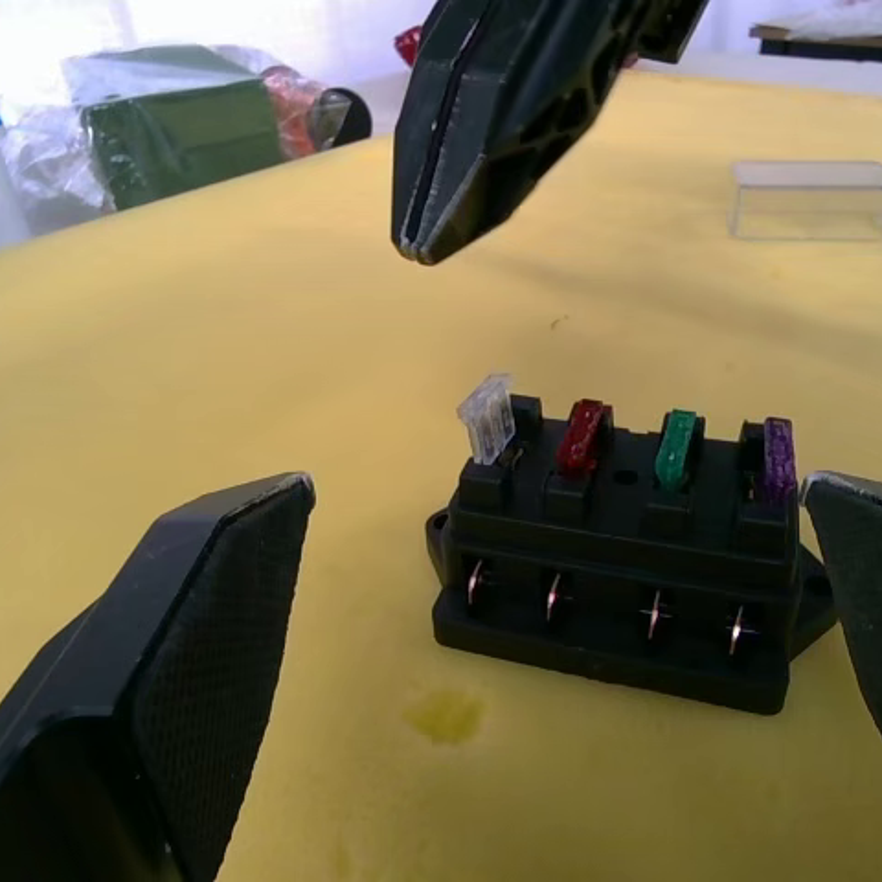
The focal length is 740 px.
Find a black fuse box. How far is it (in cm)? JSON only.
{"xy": [603, 574], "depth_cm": 13.3}
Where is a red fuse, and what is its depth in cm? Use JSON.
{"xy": [590, 421], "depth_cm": 14.5}
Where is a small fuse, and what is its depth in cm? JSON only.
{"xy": [487, 418], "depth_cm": 14.7}
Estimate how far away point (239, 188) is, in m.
0.431
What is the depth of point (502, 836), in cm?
10.8
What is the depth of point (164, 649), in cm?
6.1
